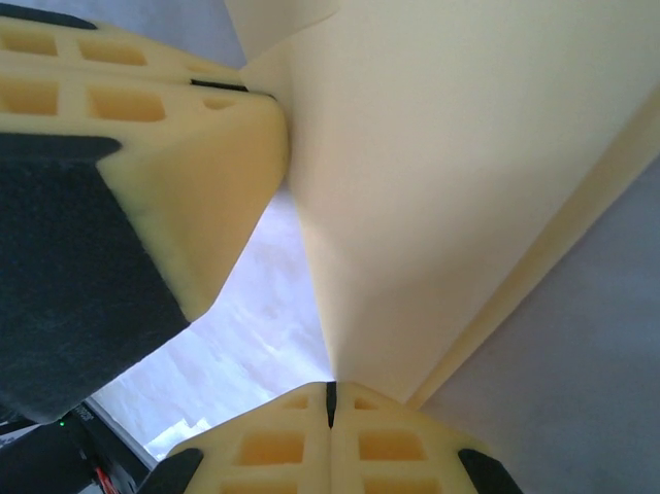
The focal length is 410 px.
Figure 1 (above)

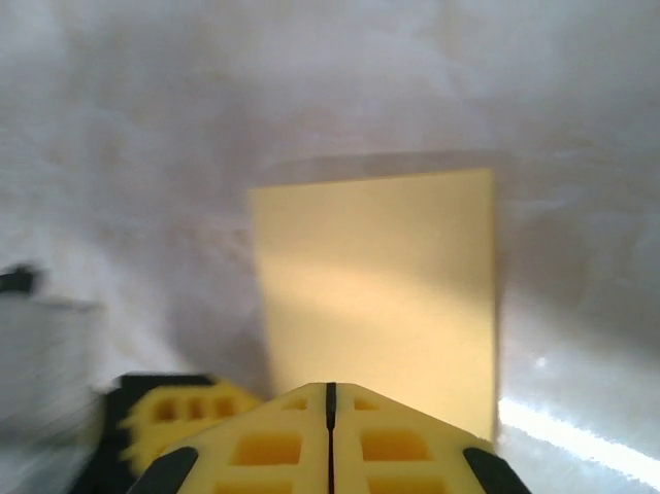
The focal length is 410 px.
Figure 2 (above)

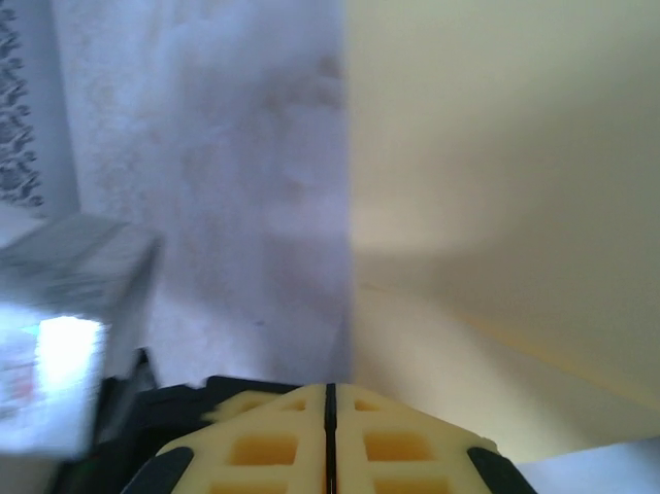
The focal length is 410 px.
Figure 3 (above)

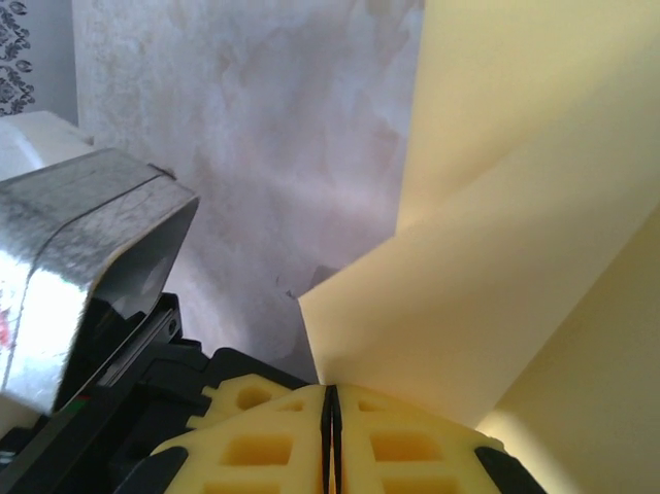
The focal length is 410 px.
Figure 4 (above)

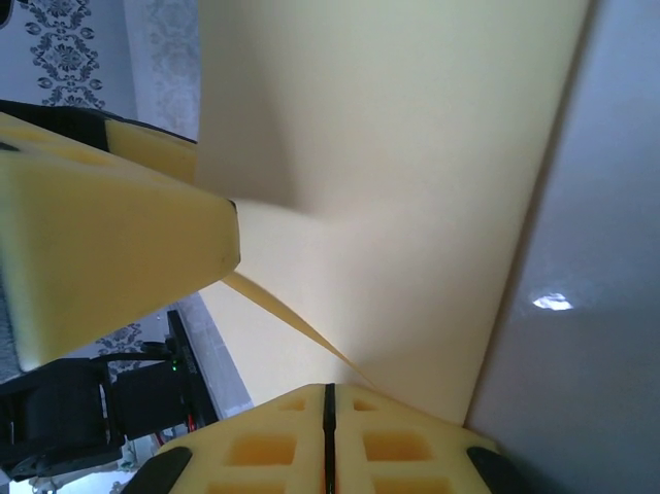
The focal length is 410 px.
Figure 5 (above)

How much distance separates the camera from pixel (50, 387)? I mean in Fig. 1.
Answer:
0.063 m
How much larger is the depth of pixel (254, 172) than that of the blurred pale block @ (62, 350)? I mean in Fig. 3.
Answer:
0.108 m
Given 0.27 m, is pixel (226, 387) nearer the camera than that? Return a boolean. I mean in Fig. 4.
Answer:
true
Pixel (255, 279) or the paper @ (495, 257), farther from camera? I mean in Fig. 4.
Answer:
pixel (255, 279)
